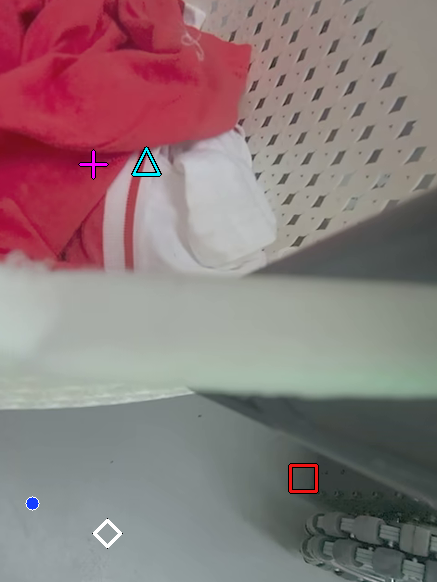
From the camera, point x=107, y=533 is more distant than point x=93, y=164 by 8 in.
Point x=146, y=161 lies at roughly 8 in from the camera.
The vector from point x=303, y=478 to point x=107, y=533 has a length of 9 in.
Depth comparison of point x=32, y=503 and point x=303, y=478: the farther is point x=303, y=478.
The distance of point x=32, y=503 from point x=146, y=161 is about 13 in.
